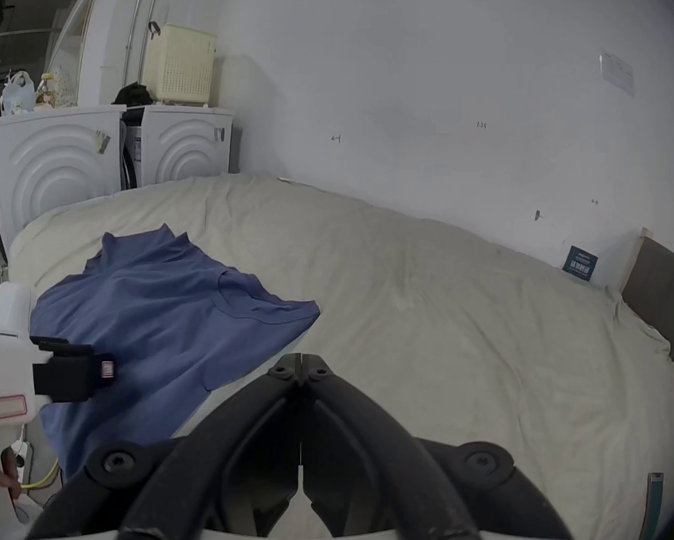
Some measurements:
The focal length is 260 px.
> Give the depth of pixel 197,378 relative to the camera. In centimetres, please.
24.9 cm
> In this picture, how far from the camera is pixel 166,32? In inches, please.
29.1 in
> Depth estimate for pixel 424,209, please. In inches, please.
43.5 in
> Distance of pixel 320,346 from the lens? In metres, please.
0.334 m
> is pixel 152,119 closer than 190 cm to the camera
yes
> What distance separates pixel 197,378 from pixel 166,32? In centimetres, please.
157.4 cm
